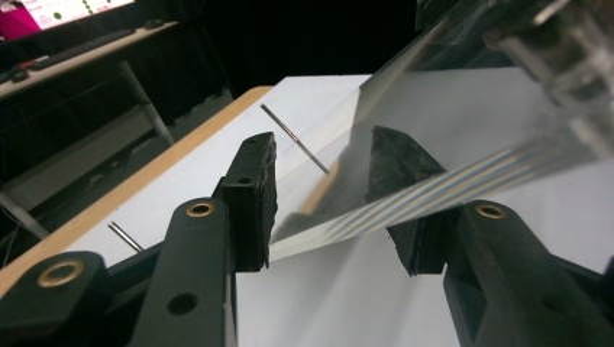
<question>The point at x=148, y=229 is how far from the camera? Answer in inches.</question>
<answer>I'd say 13.7 inches.</answer>
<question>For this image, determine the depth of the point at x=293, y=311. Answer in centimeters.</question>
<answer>22.4 centimeters from the camera.</answer>
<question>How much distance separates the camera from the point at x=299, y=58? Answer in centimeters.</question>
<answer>116.7 centimeters from the camera.</answer>
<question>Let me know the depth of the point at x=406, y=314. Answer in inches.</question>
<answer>I'd say 8.0 inches.</answer>
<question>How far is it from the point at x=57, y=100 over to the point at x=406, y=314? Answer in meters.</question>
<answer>They're about 1.844 meters apart.</answer>
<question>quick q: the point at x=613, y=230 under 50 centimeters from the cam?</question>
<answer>Yes.</answer>
